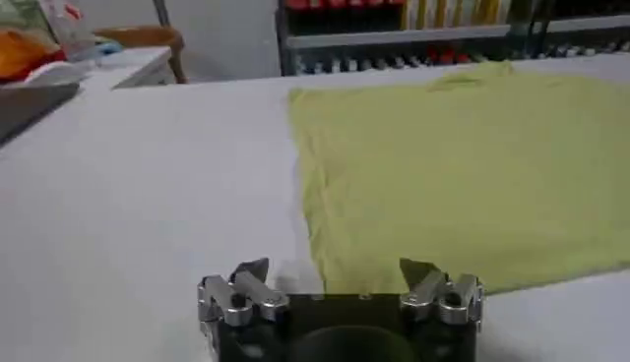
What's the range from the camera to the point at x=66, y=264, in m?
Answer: 0.26m
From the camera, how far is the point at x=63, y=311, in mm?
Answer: 226mm
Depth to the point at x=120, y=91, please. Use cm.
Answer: 61cm
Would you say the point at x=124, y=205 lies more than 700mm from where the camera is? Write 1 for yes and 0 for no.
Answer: 0
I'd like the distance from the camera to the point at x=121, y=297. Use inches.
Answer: 9in
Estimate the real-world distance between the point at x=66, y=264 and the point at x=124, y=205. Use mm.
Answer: 77mm
